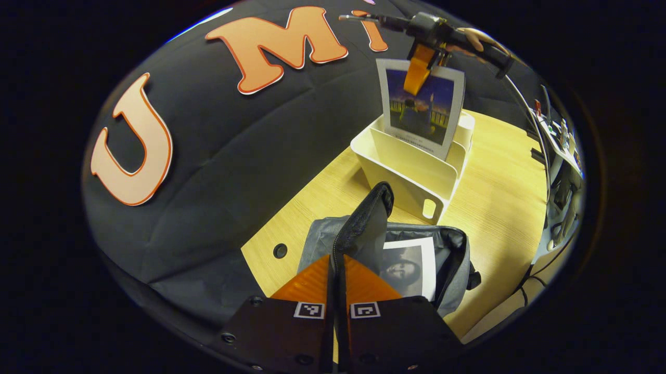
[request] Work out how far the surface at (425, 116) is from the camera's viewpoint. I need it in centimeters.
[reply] 26.3 centimeters
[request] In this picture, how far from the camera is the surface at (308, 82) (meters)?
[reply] 0.362 meters
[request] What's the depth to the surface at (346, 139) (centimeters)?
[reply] 61.3 centimeters
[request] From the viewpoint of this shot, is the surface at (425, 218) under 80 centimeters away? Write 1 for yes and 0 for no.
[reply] 1
